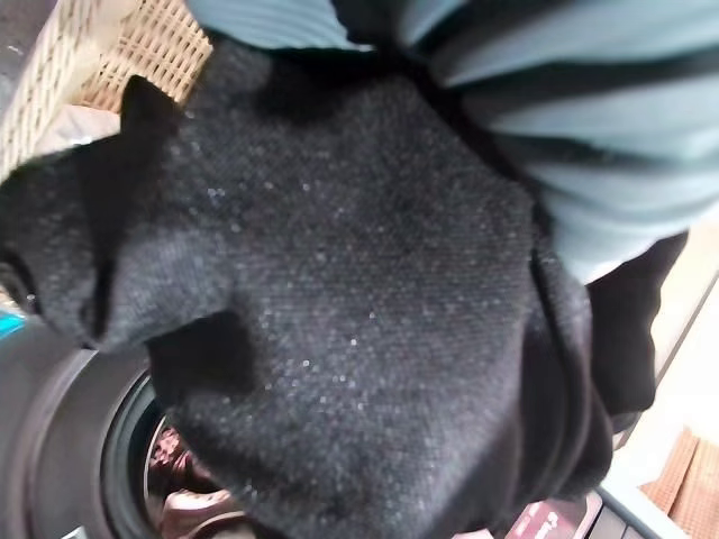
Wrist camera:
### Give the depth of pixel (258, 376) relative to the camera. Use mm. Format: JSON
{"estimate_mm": 63}

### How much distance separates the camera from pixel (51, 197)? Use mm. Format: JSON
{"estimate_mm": 63}

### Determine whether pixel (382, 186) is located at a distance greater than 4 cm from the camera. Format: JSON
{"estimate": true}

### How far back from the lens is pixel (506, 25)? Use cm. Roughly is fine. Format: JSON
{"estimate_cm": 5}

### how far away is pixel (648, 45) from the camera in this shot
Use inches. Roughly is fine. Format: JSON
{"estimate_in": 2}

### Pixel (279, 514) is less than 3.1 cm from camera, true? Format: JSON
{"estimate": false}

